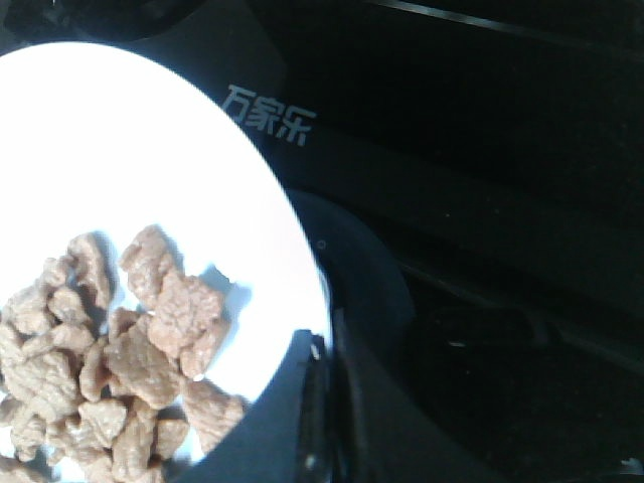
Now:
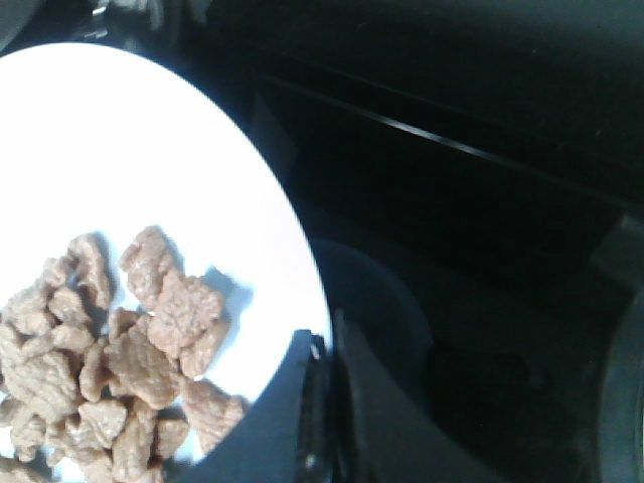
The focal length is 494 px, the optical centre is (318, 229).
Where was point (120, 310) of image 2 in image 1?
moved
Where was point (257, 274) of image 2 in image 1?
moved
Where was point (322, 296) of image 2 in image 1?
moved
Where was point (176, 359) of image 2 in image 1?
moved
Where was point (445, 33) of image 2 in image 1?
out of view
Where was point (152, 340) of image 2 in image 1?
moved
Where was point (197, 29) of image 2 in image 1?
out of view
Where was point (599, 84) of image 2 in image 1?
out of view
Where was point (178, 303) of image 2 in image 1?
moved
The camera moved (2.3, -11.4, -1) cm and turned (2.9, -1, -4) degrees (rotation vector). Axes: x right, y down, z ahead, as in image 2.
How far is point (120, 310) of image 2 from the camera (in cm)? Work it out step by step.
Match in image 1: it moved, so can't triangulate
Depth by eye ≈ 14.8 cm
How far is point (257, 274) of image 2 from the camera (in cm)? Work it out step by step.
Match in image 1: it moved, so can't triangulate
Depth by eye ≈ 13.2 cm
